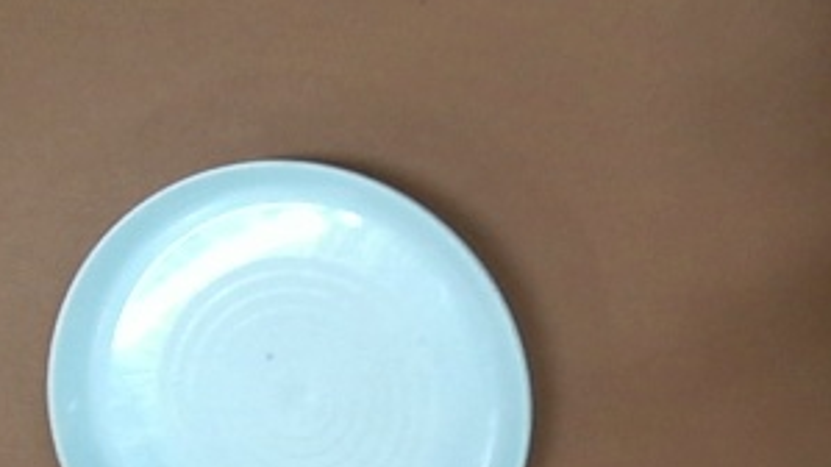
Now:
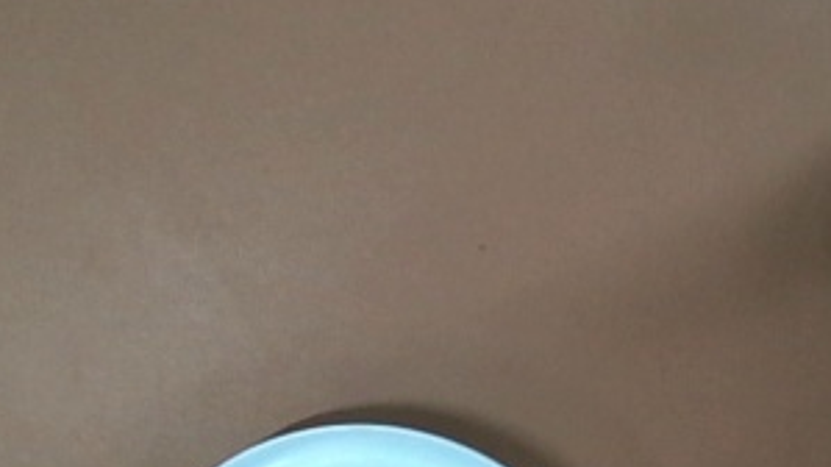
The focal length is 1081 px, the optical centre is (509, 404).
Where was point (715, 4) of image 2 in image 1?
out of view
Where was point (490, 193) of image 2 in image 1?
out of view
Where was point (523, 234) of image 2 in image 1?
out of view
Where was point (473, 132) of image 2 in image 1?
out of view
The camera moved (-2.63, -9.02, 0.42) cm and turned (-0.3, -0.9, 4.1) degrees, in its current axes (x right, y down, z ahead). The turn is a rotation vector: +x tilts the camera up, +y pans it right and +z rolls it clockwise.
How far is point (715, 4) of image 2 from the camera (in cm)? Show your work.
Same point in image 1: out of view, so can't triangulate
Depth by eye ≈ 36.2 cm
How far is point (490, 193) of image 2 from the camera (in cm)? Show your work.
Same point in image 1: out of view, so can't triangulate
Depth by eye ≈ 38.0 cm
